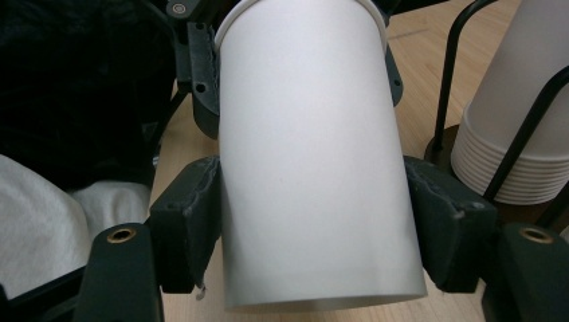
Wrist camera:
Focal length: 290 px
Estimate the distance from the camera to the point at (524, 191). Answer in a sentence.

From the lens, the point at (524, 191) is about 196 mm away.

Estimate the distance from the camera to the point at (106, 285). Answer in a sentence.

From the lens, the point at (106, 285) is about 52 mm away.

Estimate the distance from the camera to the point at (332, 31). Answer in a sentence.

From the lens, the point at (332, 31) is about 83 mm away.

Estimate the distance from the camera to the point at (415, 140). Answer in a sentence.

From the lens, the point at (415, 140) is about 285 mm away.

